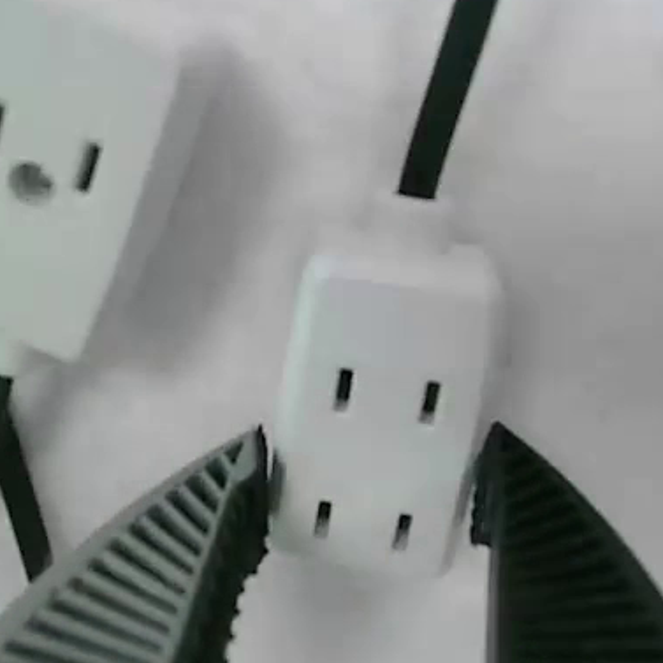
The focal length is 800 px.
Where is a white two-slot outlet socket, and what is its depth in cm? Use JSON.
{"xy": [384, 391], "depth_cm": 11.0}
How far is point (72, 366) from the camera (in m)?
0.126
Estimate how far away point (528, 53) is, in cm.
10.6
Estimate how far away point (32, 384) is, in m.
0.128
